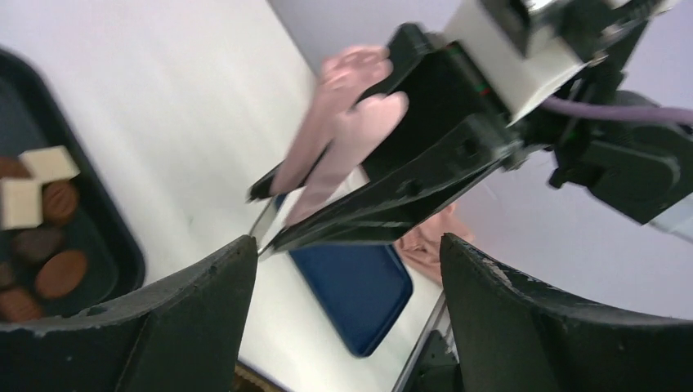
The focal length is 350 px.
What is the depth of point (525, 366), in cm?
7.5
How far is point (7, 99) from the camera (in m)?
0.289
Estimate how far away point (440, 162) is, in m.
0.158
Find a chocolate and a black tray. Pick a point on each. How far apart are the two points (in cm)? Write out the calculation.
Chocolate: at (61, 273), depth ≈ 25.2 cm
Black tray: at (34, 128), depth ≈ 29.4 cm
Difference in the image plane ≈ 12.7 cm
Depth difference = 29.4 - 25.2 = 4.2 cm
Distance = √(difference in the image plane² + depth difference²) = √(12.7² + 4.2²) = 13.4 cm
